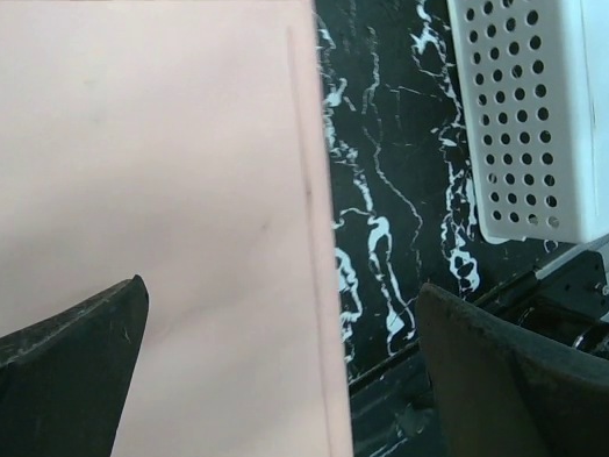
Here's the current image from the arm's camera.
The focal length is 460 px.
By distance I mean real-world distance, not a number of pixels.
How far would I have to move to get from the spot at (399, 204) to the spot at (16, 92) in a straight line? 25.2 centimeters
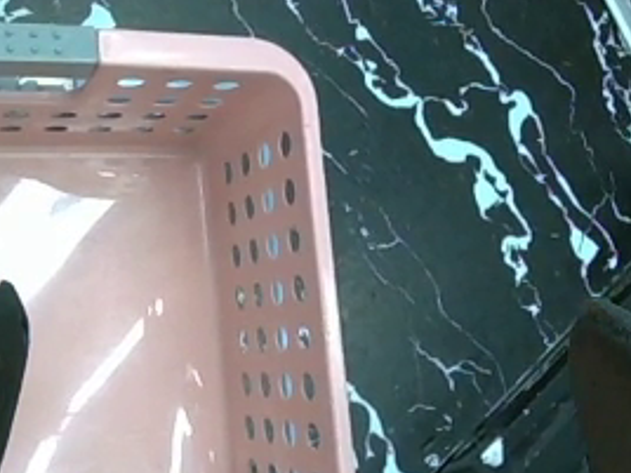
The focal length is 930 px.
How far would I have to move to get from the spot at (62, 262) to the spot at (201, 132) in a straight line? 6.7 centimeters
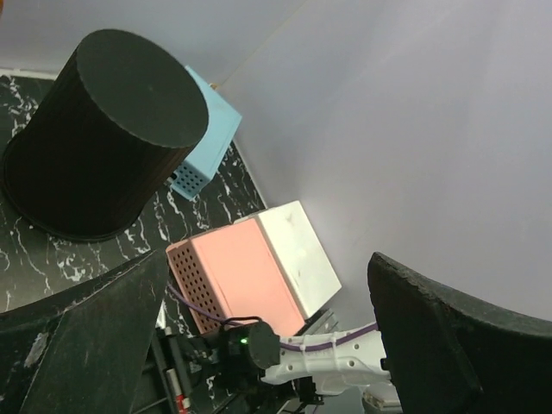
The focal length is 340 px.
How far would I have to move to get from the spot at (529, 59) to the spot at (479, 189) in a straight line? 25.2 centimeters
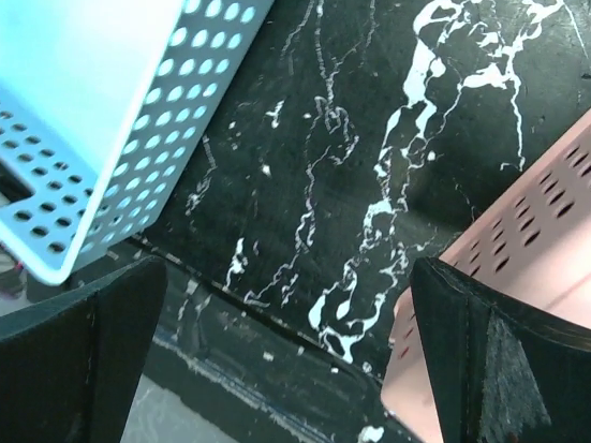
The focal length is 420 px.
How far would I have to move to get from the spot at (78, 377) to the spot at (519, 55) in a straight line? 20.7 centimeters
